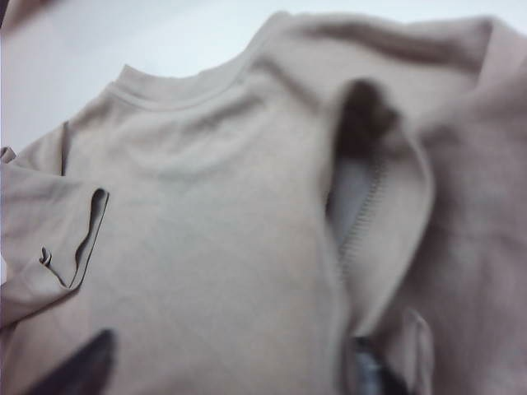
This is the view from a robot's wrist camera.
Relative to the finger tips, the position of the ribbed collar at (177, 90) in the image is higher.
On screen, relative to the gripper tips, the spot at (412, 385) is lower.
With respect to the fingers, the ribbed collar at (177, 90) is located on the left.
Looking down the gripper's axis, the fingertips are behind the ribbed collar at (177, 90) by 0.23 m.
